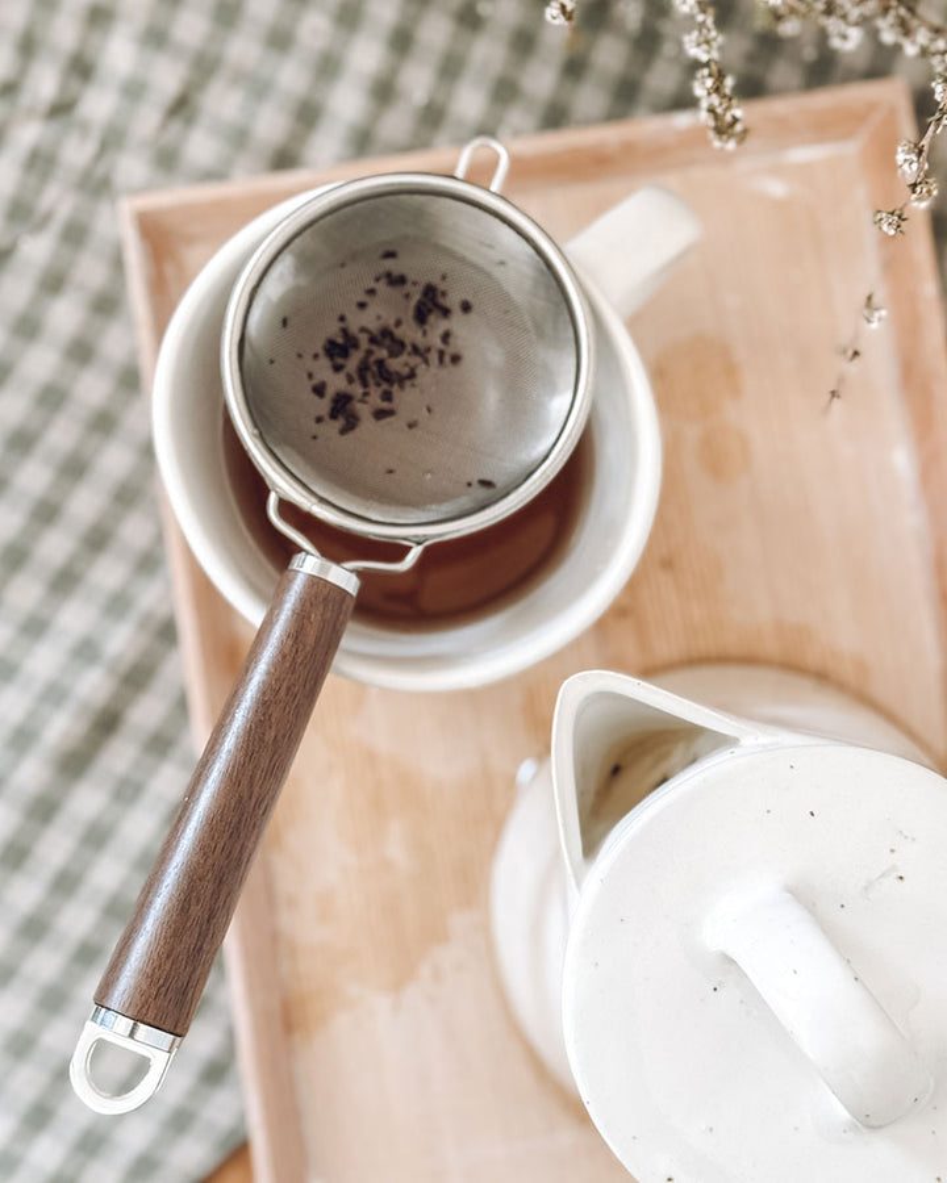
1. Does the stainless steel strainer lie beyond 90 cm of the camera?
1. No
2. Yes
1
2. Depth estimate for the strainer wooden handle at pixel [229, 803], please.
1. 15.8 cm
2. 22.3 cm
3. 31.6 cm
3
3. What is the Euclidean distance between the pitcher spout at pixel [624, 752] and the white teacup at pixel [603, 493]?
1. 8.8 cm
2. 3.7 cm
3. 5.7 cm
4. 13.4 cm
3
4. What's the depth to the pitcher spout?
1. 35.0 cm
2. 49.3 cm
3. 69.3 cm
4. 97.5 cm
1
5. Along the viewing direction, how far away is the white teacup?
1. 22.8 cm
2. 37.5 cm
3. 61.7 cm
2
